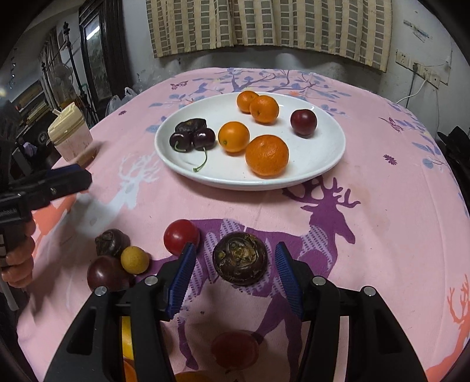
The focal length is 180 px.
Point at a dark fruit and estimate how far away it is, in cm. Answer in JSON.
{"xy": [240, 263], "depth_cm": 12.2}
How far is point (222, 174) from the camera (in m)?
0.20
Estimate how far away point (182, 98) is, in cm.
37.9
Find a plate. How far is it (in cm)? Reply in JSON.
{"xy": [332, 164], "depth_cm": 15.4}
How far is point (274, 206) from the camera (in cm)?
16.9
